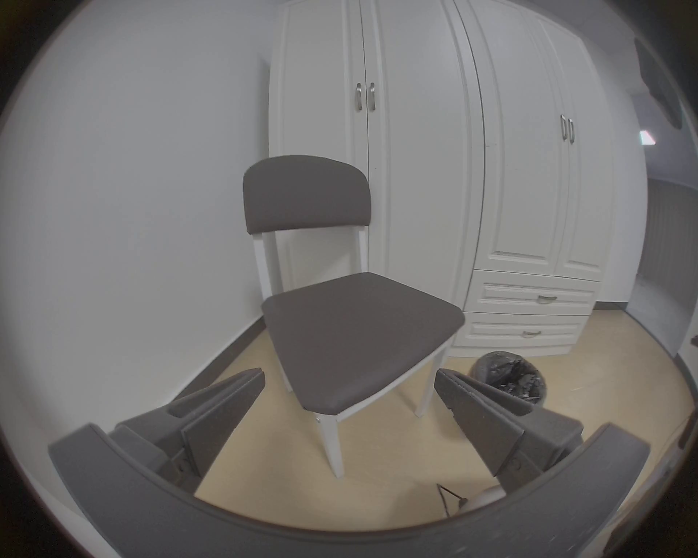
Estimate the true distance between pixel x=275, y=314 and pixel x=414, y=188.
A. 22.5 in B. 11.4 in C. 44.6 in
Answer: A
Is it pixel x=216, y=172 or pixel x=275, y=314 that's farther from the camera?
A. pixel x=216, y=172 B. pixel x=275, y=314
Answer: A
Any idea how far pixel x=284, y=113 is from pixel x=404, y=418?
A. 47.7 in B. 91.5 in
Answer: A
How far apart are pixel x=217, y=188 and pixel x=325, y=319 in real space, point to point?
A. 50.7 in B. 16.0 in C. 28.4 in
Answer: C
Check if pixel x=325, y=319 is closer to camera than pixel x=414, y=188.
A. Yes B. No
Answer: A
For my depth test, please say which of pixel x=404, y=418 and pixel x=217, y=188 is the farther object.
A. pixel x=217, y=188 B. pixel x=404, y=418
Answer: A
